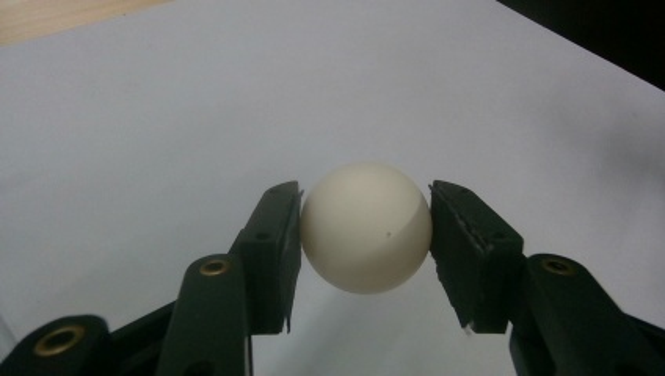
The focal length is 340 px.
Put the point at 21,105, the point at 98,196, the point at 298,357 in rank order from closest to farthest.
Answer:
1. the point at 298,357
2. the point at 98,196
3. the point at 21,105

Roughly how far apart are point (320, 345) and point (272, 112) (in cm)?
16.6

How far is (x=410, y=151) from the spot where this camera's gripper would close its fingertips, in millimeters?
161

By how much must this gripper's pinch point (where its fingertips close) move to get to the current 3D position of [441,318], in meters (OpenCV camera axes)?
(0.052, 0.068, 0.079)

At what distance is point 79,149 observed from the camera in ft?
0.678

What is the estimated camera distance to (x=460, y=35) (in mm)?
377

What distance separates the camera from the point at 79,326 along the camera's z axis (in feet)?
0.181

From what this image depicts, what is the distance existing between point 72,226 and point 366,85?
232 mm

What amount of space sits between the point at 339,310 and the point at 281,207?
0.114m

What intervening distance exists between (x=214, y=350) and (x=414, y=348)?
156 mm

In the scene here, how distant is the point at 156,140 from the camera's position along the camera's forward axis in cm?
22.2

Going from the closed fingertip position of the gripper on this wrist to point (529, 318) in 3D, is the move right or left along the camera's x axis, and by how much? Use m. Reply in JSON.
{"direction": "right", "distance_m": 0.028}

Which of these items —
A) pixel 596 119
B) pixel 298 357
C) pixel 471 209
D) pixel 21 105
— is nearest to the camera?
pixel 471 209

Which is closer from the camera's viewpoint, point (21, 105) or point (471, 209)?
point (471, 209)

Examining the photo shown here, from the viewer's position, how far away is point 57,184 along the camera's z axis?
0.192 metres

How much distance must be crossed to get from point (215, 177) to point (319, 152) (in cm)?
7.3

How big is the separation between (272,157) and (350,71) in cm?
12.4

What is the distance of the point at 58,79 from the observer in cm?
23.4

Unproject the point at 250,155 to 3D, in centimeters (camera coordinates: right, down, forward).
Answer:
(-5.4, -2.1, 22.9)

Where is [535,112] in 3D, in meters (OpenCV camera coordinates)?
(0.196, -0.072, 0.323)

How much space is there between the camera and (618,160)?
0.305 metres

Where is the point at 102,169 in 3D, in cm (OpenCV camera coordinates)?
(-13.7, -1.0, 20.2)

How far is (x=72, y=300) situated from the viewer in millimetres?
161

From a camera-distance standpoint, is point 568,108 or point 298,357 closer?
point 298,357

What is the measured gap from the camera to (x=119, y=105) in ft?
0.759

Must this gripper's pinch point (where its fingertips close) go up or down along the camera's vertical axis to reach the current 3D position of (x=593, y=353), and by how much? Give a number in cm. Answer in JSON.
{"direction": "down", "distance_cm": 1.7}
